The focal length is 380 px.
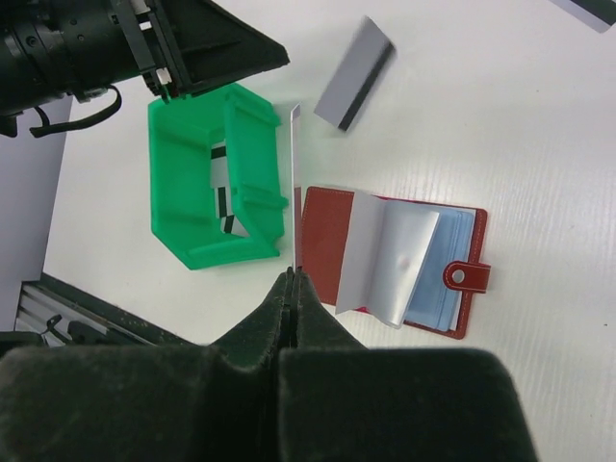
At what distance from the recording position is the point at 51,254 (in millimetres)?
649

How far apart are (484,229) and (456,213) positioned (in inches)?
0.95

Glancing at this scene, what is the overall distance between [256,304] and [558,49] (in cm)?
34.7

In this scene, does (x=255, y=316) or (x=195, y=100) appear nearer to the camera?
(x=255, y=316)

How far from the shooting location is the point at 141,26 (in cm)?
23.8

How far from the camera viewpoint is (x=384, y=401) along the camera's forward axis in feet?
0.10

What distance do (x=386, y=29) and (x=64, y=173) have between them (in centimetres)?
58.6

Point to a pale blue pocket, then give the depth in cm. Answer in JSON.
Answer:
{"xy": [434, 280], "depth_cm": 30.2}

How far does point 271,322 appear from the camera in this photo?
0.10 meters

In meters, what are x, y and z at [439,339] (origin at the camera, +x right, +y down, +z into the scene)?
(0.104, 0.086, 0.303)

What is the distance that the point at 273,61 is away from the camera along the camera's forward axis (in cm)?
27.8

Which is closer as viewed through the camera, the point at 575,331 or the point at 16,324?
the point at 575,331

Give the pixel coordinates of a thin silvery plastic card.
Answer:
(291, 183)

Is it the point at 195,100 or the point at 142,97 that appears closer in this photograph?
the point at 195,100

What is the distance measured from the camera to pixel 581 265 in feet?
0.85

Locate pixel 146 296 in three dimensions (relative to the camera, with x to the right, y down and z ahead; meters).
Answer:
(-0.219, 0.085, 0.502)

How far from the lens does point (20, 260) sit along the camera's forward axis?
0.69m

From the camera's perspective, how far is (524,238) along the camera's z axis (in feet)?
0.91

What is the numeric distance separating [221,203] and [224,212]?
1.1 cm
